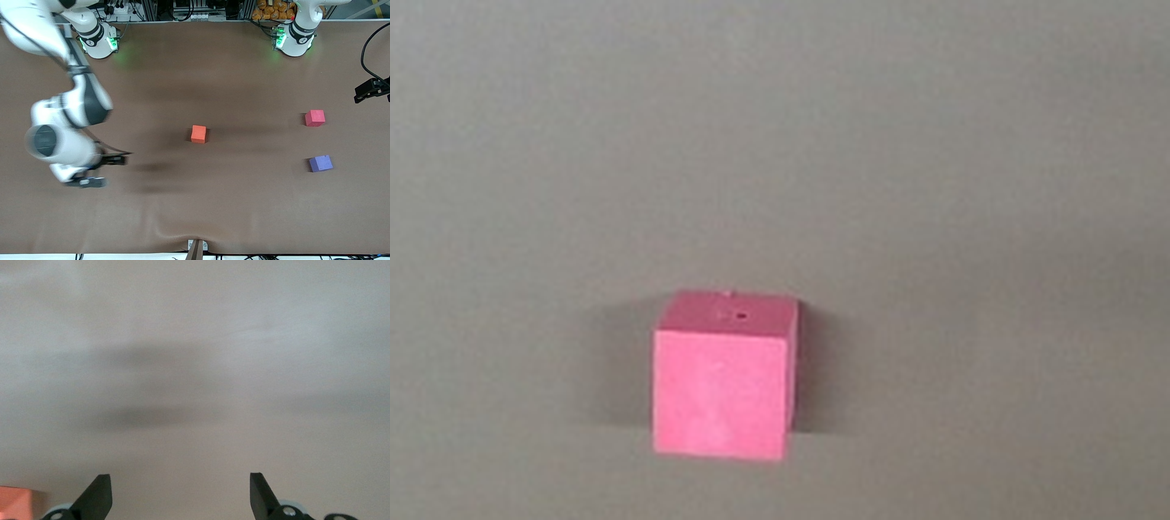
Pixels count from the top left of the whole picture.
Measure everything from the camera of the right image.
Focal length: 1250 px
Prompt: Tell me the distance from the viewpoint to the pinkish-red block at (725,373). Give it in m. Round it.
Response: 0.56 metres

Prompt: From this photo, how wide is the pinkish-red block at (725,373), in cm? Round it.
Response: 7 centimetres

